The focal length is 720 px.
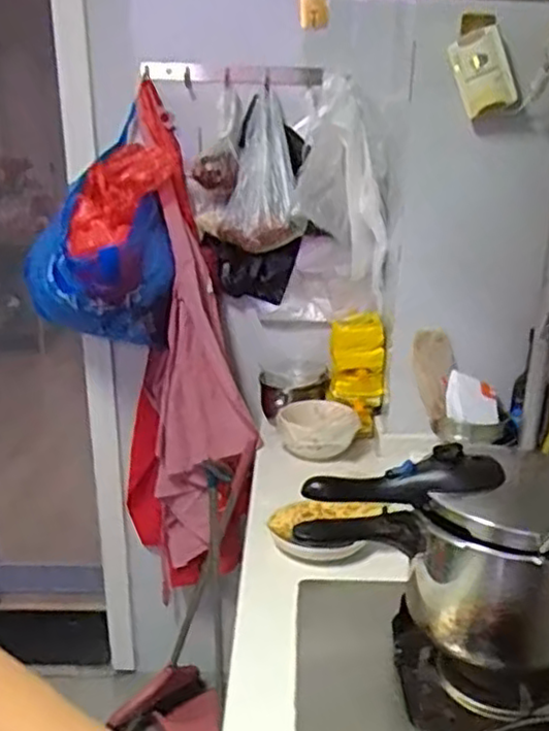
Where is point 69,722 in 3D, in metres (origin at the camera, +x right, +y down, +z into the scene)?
(-0.095, 0.165, 0.327)

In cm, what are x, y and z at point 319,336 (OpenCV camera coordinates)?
(10.4, -6.5, 167.1)

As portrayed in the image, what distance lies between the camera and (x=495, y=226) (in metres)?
1.374

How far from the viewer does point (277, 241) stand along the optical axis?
150.4 cm

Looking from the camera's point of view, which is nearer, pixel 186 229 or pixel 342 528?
pixel 342 528

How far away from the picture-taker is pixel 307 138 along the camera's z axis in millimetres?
1489

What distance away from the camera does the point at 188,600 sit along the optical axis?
71.45 inches

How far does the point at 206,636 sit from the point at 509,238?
1.201 meters

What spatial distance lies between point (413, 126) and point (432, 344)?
41.1cm

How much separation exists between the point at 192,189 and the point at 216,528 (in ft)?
2.484

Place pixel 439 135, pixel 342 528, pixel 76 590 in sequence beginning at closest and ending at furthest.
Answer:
pixel 342 528
pixel 439 135
pixel 76 590

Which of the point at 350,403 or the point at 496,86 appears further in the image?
the point at 350,403

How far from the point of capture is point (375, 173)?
1.481 metres

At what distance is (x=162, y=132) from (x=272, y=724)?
114.6cm

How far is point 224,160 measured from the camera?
1.478 metres

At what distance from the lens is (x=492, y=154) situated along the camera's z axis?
4.294ft

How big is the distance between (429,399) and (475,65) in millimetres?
573

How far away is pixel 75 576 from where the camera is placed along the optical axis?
225.0 centimetres

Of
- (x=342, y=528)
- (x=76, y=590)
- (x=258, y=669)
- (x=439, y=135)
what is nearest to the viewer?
(x=342, y=528)

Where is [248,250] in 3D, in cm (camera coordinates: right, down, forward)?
(-5.4, -24.3, 156.2)

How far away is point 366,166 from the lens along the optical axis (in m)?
1.468

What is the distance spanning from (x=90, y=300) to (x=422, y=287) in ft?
2.175

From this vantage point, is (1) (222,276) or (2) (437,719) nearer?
(2) (437,719)
